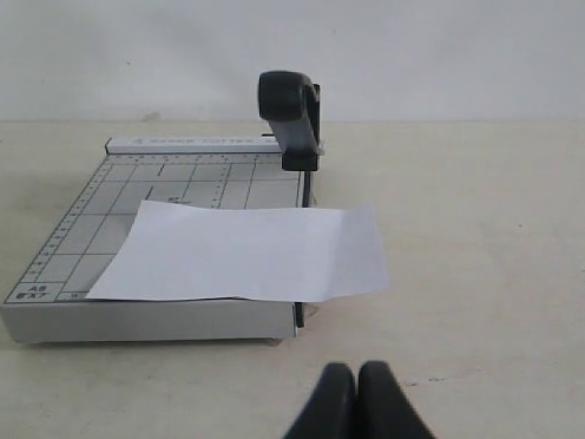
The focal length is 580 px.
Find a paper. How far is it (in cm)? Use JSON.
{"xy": [182, 251], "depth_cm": 40.0}
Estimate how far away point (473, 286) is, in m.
0.431
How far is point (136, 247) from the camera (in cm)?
40.5
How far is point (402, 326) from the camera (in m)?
0.396
